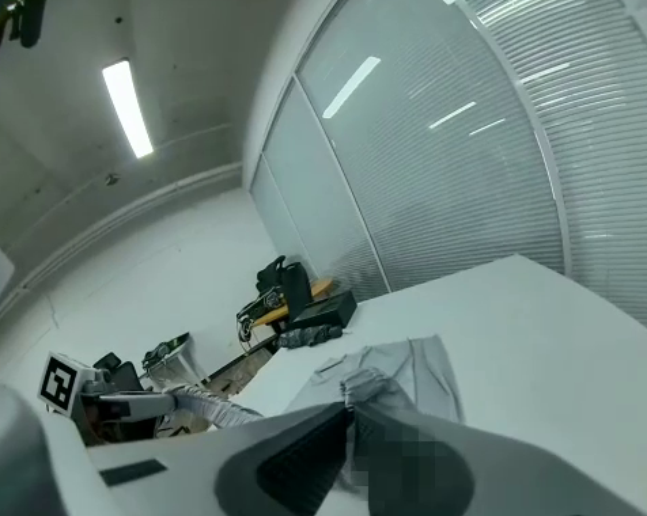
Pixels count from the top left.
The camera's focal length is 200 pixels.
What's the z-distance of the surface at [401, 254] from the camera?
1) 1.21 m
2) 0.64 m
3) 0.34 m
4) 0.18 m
1
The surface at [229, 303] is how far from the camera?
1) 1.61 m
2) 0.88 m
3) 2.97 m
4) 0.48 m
3
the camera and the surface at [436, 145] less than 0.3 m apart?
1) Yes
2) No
2
